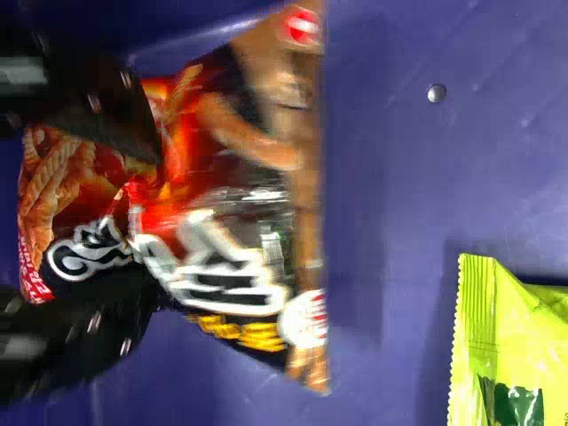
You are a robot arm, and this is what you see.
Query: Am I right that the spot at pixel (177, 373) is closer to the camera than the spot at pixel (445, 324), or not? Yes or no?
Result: no
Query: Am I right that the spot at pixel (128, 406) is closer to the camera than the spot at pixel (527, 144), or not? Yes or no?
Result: no
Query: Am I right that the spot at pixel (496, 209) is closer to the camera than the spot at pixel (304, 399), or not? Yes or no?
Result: yes
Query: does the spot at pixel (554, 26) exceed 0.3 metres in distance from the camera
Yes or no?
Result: no
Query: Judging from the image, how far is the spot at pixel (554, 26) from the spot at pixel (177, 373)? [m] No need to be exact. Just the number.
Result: 0.28
